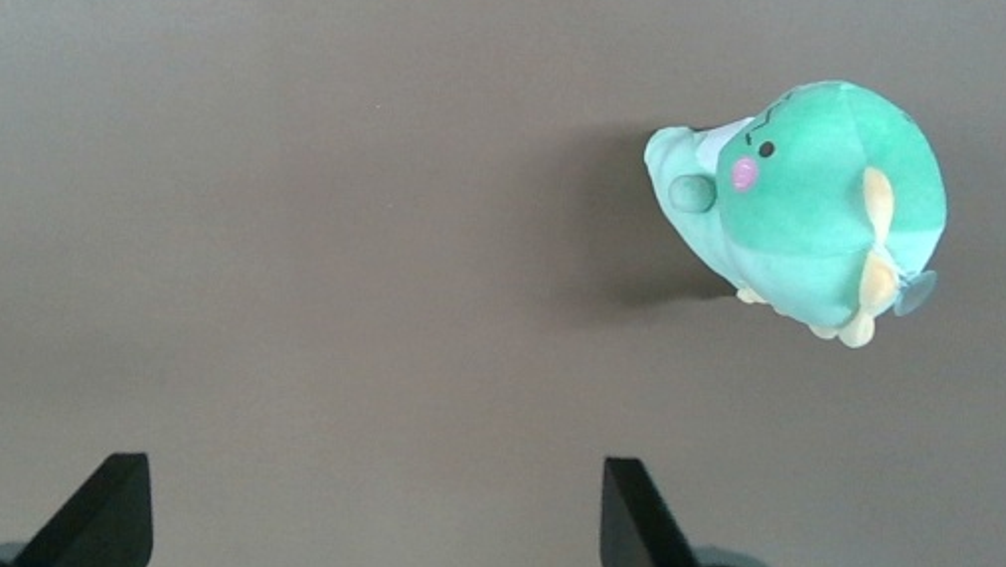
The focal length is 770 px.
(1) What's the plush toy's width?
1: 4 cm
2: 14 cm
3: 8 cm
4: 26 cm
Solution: 2
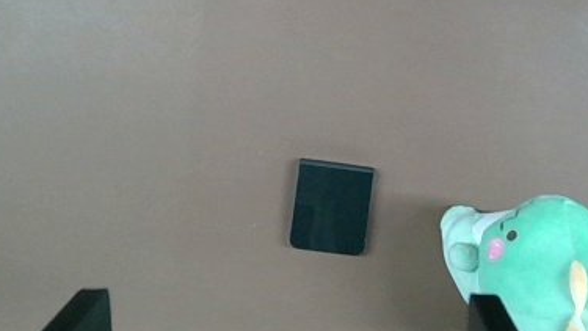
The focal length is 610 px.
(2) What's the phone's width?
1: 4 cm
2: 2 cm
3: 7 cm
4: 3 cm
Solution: 3
